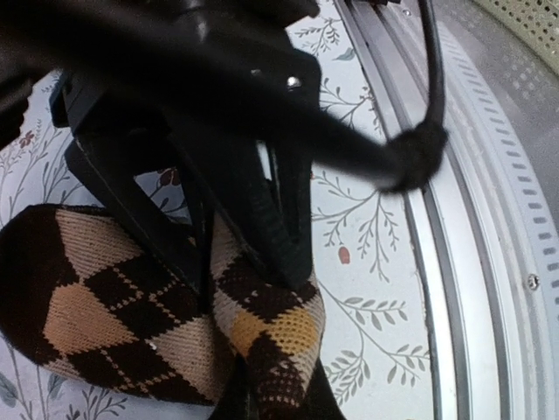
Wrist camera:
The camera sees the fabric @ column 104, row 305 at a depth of 10.5 centimetres.
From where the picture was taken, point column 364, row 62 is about 20.4 centimetres away.
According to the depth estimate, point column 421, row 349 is 11.4 centimetres from the camera.
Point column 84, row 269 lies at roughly 11.1 centimetres from the camera.
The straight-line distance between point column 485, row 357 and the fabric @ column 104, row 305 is 18.0 centimetres.
